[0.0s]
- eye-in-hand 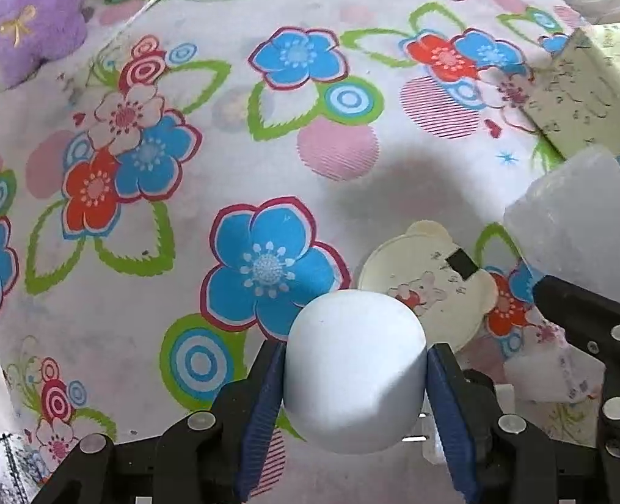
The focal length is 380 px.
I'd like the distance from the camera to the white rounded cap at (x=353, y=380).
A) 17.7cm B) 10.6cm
B
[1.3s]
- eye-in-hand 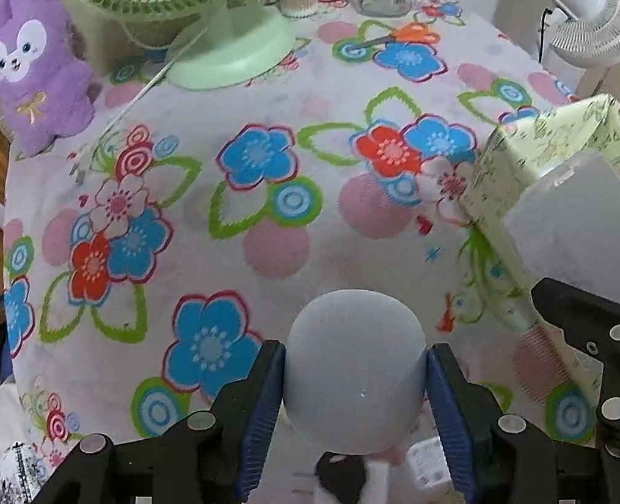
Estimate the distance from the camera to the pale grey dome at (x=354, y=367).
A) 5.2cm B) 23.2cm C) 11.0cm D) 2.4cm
C
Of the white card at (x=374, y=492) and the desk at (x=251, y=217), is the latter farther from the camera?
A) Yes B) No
A
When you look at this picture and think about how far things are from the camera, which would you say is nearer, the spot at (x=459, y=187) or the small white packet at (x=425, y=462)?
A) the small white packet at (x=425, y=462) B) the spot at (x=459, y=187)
A
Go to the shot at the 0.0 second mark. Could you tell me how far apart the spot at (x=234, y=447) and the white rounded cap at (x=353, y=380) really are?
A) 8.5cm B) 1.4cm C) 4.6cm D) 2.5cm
C
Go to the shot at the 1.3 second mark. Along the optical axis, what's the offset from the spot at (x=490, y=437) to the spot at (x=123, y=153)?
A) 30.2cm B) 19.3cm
A
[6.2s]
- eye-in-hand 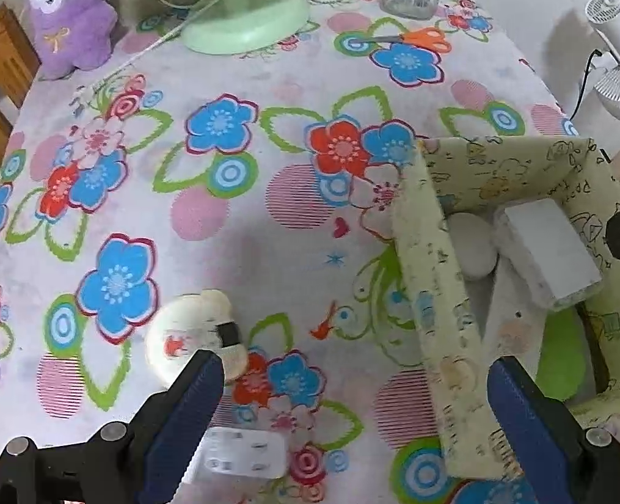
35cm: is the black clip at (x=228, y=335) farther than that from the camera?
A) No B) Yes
A
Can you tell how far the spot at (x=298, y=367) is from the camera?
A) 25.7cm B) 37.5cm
A
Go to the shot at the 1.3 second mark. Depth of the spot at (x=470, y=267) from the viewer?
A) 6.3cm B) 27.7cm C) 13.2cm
B
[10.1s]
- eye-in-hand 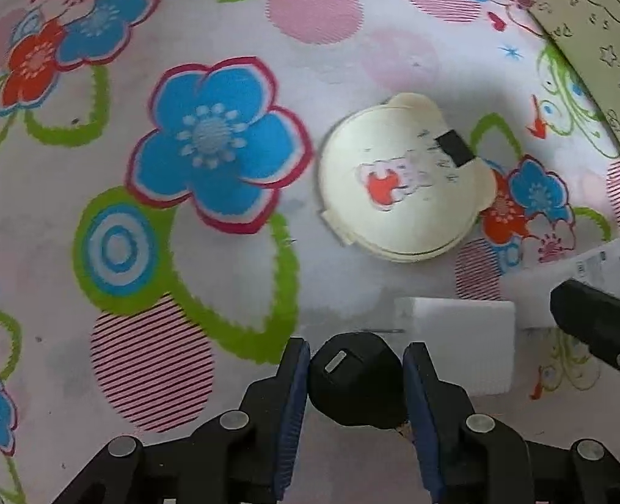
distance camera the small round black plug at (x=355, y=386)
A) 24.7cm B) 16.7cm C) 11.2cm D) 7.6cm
C
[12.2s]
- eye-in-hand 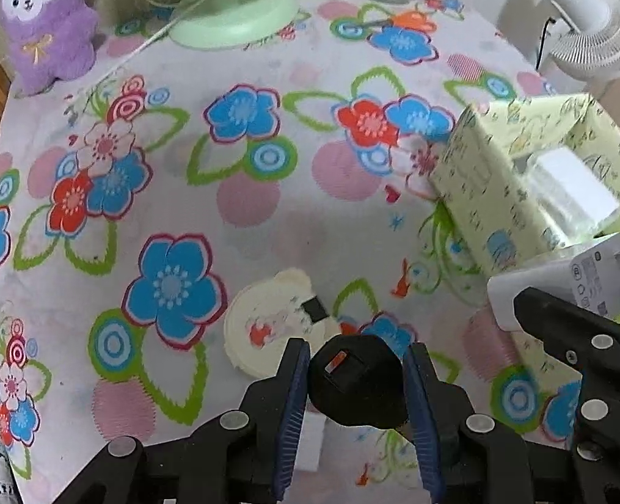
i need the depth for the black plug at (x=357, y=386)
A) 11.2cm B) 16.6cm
A
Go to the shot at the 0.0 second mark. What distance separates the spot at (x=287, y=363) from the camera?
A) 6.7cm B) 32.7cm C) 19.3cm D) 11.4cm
D
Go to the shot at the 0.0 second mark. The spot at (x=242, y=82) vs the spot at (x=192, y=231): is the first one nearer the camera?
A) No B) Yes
A
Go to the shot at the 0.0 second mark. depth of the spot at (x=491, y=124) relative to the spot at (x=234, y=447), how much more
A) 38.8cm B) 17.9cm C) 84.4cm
B
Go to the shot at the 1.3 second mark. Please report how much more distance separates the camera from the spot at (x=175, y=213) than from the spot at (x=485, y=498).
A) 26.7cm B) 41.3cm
A
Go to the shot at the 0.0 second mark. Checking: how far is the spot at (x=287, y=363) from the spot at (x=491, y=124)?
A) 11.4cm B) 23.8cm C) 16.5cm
B
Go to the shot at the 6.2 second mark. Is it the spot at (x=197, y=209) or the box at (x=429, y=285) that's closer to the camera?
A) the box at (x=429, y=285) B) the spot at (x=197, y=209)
A
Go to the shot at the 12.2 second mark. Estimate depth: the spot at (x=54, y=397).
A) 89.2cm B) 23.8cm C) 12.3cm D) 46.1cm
B
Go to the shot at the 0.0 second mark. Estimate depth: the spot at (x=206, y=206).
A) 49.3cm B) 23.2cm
B
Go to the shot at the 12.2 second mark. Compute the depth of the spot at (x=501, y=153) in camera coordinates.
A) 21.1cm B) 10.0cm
A
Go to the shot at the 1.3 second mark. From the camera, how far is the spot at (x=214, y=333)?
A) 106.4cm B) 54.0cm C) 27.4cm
C
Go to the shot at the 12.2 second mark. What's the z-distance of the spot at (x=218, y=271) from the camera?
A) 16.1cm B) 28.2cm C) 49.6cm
B
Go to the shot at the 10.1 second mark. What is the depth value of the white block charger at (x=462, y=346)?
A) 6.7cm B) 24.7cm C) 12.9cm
C
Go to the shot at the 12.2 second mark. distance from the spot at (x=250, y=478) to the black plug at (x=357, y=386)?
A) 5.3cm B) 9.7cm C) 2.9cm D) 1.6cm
A
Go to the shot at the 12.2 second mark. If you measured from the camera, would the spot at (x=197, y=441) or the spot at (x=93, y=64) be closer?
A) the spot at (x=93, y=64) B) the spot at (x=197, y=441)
B
